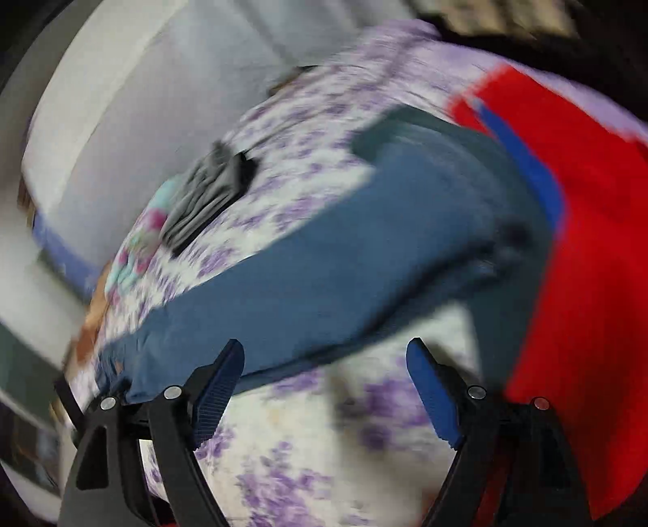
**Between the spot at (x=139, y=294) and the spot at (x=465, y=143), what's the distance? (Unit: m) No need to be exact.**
0.75

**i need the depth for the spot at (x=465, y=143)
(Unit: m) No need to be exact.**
0.17

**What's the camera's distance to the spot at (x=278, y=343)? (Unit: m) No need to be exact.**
0.18

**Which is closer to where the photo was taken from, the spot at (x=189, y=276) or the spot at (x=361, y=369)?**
spot at (x=361, y=369)

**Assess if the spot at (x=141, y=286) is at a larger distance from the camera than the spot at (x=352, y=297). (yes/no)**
yes

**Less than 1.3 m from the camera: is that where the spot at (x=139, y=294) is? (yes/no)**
yes

